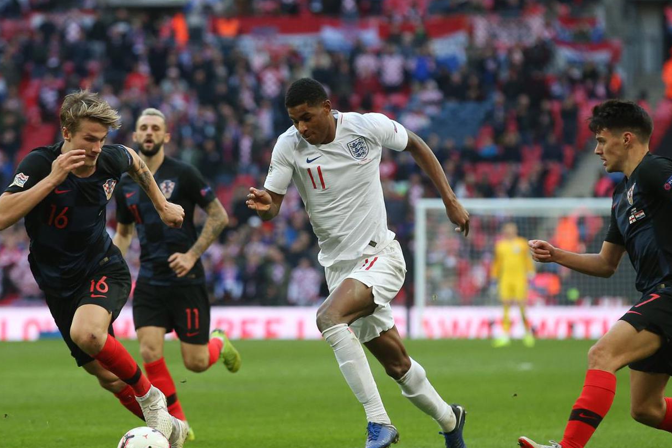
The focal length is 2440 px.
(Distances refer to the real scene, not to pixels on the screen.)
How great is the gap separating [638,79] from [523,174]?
338 inches

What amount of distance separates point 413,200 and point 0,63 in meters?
14.2

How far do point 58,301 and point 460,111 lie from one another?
43.9 meters

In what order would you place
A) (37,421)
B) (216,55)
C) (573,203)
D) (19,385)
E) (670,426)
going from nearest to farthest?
(670,426) < (37,421) < (19,385) < (573,203) < (216,55)

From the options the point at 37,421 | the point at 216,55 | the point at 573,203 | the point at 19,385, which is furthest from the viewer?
the point at 216,55

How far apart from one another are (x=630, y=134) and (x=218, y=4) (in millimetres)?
55729

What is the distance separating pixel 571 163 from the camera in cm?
5701

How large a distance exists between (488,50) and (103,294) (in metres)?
46.3

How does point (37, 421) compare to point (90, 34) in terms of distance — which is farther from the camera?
point (90, 34)

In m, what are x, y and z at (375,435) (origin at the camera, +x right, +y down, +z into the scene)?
(0.22, 1.20, 13.90)

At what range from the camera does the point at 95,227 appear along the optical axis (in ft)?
50.2

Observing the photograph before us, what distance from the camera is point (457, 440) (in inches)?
595

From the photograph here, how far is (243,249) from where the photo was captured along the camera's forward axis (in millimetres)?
51407

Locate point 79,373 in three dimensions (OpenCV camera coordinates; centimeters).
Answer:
(-341, 200, 3254)

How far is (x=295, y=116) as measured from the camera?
14826 millimetres

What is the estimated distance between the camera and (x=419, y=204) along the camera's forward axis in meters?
48.7

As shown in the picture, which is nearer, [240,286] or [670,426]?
[670,426]

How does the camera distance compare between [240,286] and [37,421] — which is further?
[240,286]

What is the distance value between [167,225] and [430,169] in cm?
213

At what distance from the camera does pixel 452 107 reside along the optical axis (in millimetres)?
59092

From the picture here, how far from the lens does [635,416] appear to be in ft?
45.4

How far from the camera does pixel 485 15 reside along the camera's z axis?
62512 mm

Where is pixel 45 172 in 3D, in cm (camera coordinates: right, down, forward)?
(-174, -31, 1467)
